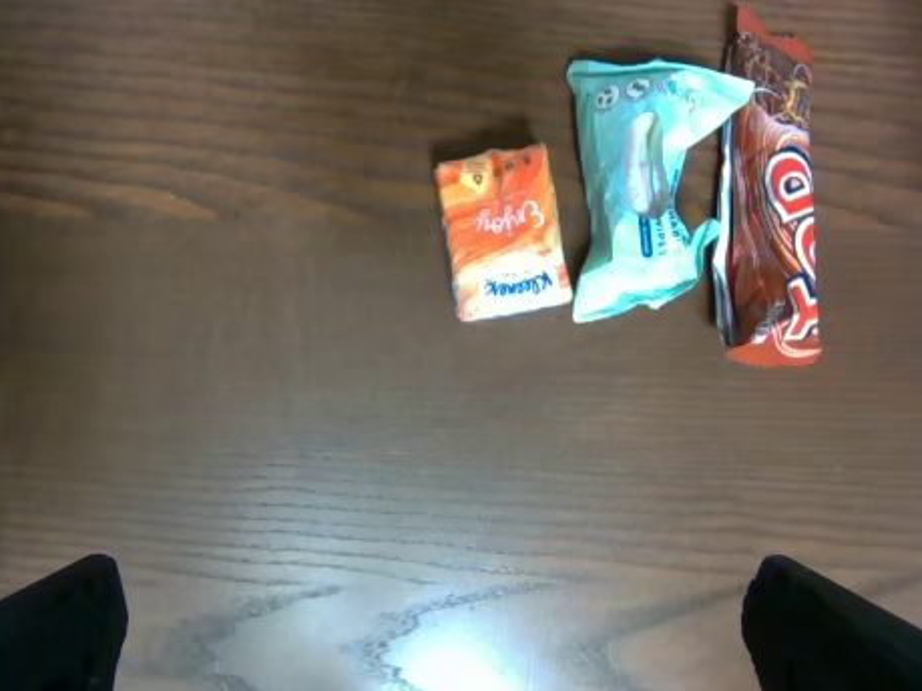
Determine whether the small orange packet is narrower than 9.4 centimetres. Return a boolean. True
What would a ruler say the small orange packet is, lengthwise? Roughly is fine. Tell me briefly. Maybe 7 centimetres.
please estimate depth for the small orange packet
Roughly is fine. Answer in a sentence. The depth is 29 centimetres.
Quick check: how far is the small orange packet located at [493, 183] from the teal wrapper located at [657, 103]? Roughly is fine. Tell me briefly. Somewhere around 8 centimetres.
